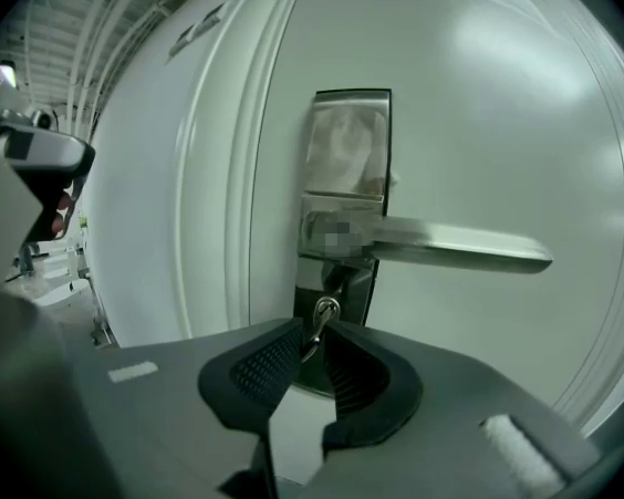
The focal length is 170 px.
the point at column 310, row 252 distance from viewpoint = 13.9 centimeters
the point at column 196, row 363 depth (from camera) = 5.0 centimeters
the point at column 405, row 355 distance to camera = 6.0 centimeters
